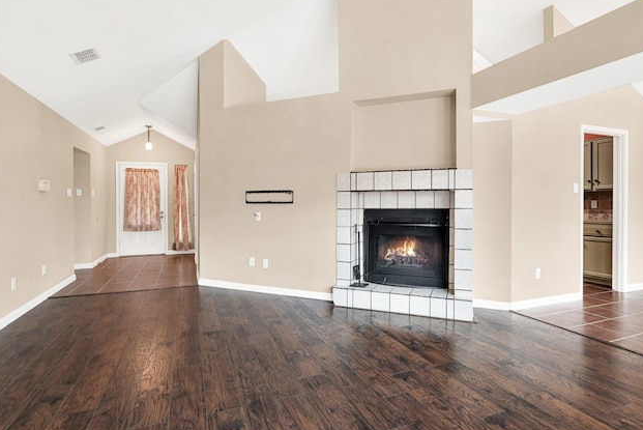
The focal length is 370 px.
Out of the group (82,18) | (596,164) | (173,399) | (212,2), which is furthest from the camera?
(596,164)

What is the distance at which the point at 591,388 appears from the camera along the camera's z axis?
82.7 inches

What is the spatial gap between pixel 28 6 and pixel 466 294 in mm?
4101

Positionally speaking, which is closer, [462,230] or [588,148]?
[462,230]

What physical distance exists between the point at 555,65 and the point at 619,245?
3132 millimetres

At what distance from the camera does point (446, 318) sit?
340cm

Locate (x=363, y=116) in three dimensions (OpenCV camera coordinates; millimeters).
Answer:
(453, -1049, 3958)

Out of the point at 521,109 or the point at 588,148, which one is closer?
the point at 521,109

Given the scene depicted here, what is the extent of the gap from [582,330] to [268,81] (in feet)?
16.3

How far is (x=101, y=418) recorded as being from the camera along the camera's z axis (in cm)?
184

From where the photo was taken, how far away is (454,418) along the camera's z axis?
1.82 metres

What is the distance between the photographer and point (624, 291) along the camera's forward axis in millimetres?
4538

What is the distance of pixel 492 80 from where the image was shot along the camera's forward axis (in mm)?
3233

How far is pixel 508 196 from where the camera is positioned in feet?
12.1

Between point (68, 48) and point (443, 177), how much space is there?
11.6 feet

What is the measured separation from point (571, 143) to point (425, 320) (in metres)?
2.54

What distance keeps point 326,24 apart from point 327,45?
0.38m

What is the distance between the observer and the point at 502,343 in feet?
9.22

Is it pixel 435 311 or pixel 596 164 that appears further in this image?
pixel 596 164

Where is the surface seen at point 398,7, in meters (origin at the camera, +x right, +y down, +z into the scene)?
(0.76, -2.05, 3.68)

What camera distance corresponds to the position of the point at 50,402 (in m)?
1.98

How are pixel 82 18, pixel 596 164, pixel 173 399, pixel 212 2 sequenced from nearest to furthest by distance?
pixel 173 399, pixel 82 18, pixel 212 2, pixel 596 164

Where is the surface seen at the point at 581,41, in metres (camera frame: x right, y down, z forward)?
(1.77, -1.18, 2.52)
